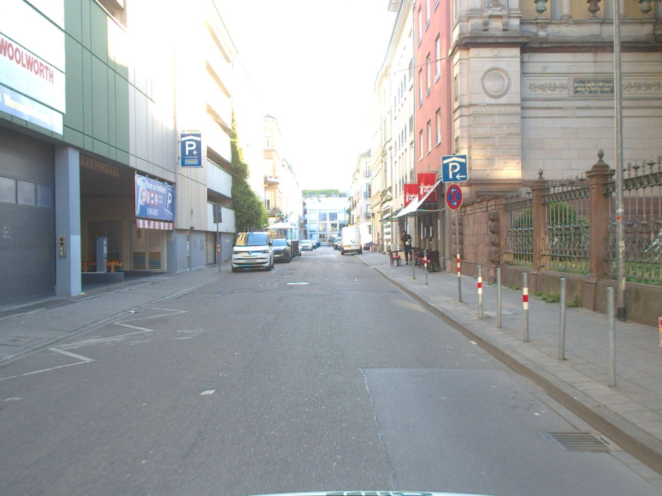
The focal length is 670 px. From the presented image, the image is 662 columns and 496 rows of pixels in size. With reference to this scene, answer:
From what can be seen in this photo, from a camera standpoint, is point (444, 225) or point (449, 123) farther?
point (444, 225)

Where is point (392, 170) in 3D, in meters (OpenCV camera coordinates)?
(4.76, -5.71, 51.81)

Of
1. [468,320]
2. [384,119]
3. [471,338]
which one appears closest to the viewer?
[471,338]

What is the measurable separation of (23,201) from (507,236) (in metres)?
13.6

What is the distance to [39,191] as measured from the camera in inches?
730

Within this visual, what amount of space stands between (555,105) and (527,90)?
3.83 ft

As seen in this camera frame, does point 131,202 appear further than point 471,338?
Yes

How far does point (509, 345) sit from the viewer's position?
29.5ft

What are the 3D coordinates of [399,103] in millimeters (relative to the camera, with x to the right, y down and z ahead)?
(4600, -9293, 45102)

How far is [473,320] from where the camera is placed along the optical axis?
11.8 meters

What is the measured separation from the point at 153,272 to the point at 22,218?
1223 cm

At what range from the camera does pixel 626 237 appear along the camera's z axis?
10664 mm

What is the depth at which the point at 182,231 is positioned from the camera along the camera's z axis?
32162mm

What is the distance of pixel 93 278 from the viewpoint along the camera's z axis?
78.7 feet

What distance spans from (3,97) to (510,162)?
16.6 meters

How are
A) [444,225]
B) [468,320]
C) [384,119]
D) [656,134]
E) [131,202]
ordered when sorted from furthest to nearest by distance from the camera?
[384,119]
[131,202]
[444,225]
[656,134]
[468,320]

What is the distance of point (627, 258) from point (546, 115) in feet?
47.7

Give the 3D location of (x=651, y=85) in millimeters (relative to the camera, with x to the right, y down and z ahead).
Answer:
(12087, -5833, 24915)

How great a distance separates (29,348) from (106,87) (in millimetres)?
12660

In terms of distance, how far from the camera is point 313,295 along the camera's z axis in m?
17.5

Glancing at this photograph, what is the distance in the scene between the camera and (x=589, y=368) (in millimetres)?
7293

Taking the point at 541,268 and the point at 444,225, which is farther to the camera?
the point at 444,225

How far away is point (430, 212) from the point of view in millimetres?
31789
